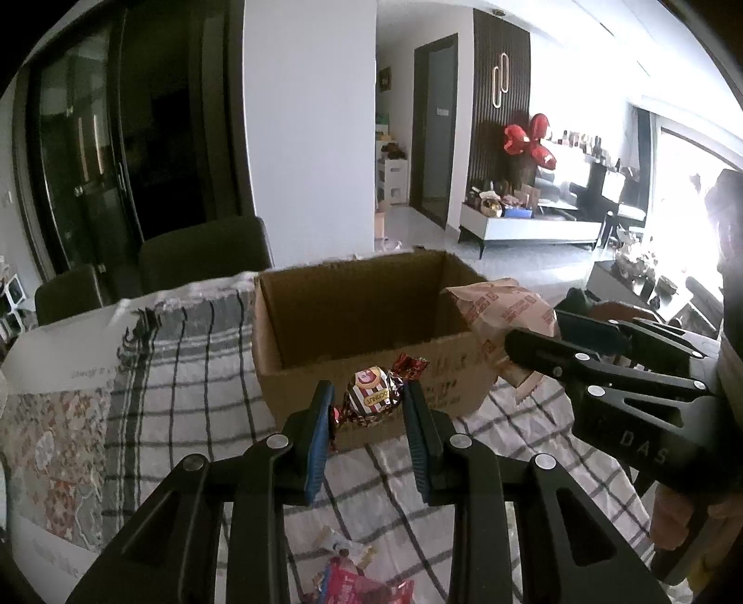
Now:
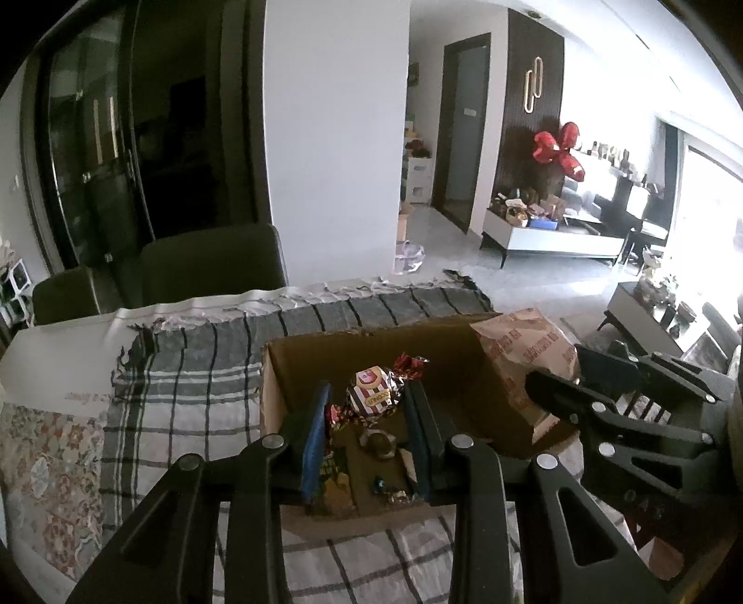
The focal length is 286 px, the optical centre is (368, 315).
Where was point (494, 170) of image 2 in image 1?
[467, 165]
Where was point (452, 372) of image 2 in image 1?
[411, 307]
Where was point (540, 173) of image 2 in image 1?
[512, 165]
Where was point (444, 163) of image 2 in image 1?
[419, 163]
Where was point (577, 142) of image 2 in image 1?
[547, 133]
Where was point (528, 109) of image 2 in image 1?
[497, 104]
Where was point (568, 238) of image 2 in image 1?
[544, 225]
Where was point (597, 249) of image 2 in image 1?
[575, 234]
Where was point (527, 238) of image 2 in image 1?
[503, 227]
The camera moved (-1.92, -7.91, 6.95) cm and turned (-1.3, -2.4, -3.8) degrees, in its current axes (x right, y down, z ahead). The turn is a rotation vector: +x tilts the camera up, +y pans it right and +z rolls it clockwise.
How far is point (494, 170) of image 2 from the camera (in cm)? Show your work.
Match in image 1: (467, 165)
Lens distortion: too large to triangulate
Depth by eye ≈ 201.1 cm
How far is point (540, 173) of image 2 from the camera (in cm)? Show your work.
Match in image 1: (512, 165)
Lens distortion: too large to triangulate
Depth by eye ≈ 198.7 cm
